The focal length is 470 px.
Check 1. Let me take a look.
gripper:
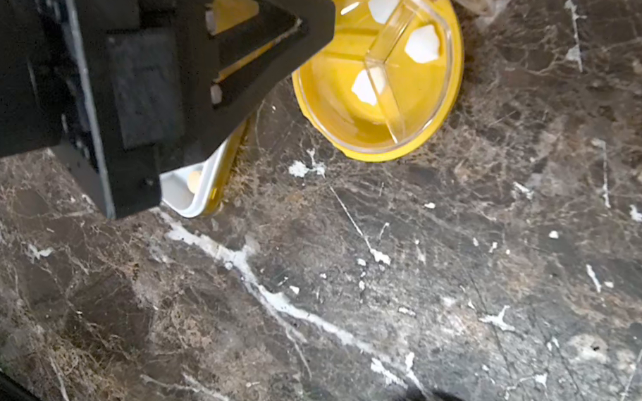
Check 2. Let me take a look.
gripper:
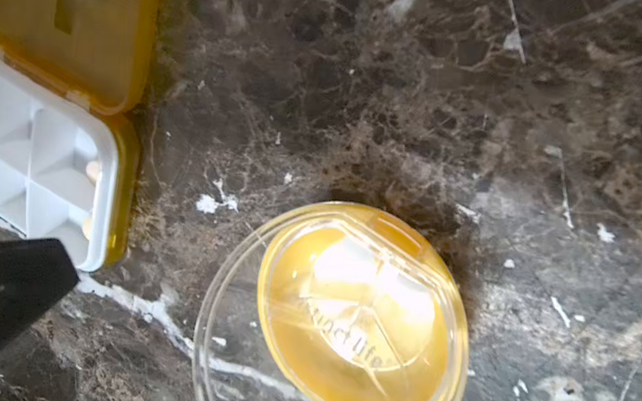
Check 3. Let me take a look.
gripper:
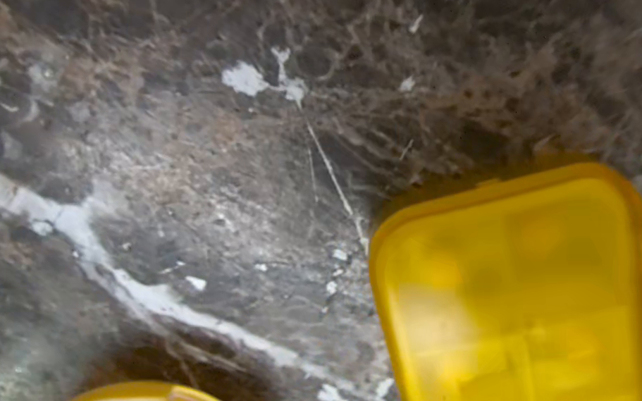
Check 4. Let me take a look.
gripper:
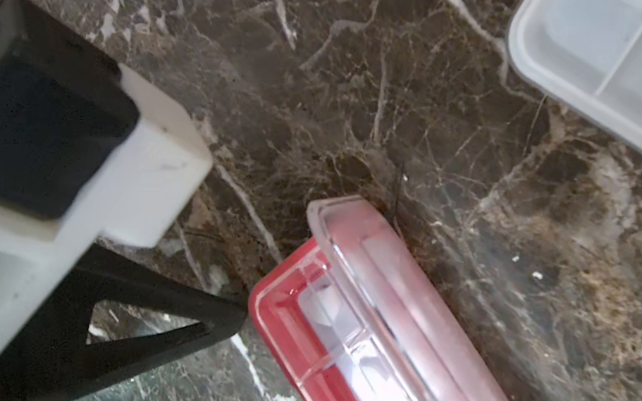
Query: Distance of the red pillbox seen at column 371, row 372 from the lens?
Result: 7.7in, roughly.
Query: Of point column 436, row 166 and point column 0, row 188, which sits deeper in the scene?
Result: Point column 436, row 166, it's more distant.
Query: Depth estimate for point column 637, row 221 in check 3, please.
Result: It's about 4.2in away.
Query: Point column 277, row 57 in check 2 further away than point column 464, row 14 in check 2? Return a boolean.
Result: True
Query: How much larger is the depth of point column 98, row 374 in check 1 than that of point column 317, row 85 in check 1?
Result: Around 5.5in deeper.
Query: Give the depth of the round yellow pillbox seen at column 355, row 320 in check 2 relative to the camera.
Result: I'd say 6.7in.
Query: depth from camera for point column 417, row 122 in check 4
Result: Somewhere near 6.9in.
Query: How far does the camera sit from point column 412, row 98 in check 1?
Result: Maybe 7.3in.
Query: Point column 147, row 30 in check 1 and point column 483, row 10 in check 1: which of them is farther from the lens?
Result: Point column 483, row 10 in check 1 is more distant.
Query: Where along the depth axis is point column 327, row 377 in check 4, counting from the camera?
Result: Roughly 7.8in from the viewpoint.
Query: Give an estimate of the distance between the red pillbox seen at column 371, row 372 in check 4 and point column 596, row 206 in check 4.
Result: Approximately 4.2in.
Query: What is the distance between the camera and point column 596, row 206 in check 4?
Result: Looks like 5.9in.
